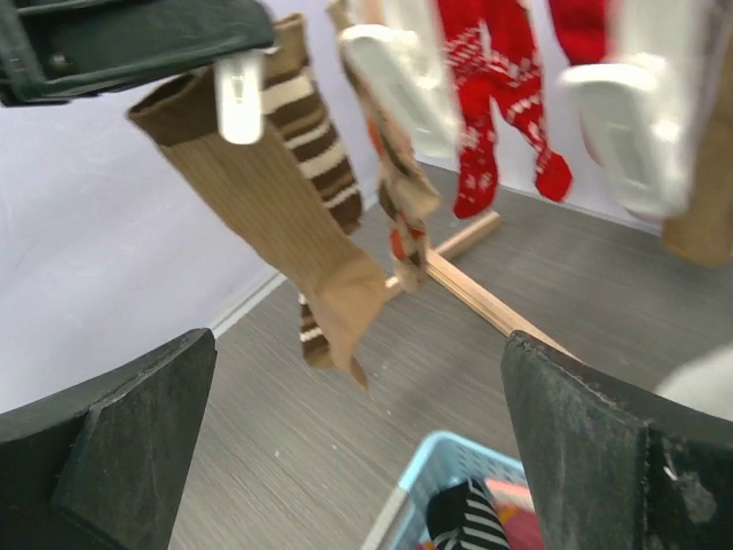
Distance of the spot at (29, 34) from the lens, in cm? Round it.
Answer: about 15 centimeters
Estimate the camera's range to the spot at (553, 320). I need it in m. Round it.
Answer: about 0.61 meters
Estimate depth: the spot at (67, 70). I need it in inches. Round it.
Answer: about 6 inches
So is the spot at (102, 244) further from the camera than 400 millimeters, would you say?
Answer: yes
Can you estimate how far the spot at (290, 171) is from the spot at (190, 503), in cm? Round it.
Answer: about 45 centimeters
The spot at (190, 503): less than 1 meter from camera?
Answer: yes
